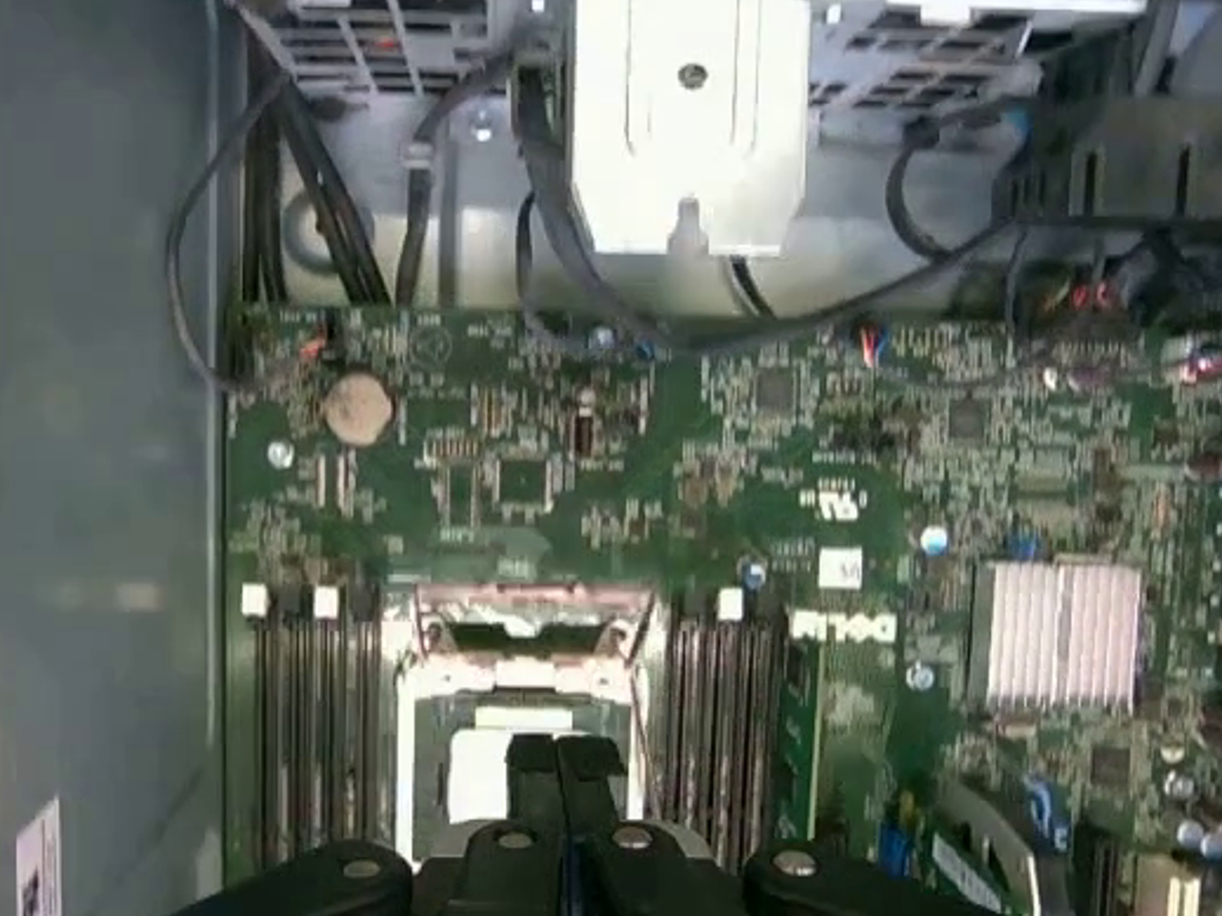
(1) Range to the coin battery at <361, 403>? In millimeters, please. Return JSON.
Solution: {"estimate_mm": 273}
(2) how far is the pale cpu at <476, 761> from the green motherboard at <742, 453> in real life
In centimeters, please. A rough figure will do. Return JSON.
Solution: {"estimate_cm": 12}
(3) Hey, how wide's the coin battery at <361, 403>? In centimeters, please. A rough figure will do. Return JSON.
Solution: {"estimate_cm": 2}
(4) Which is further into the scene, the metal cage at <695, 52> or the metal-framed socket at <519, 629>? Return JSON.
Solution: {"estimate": "metal-framed socket"}
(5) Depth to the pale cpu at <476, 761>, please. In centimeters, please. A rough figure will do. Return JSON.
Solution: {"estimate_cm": 28}
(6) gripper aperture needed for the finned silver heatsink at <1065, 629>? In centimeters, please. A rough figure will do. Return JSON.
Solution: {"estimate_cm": 5}
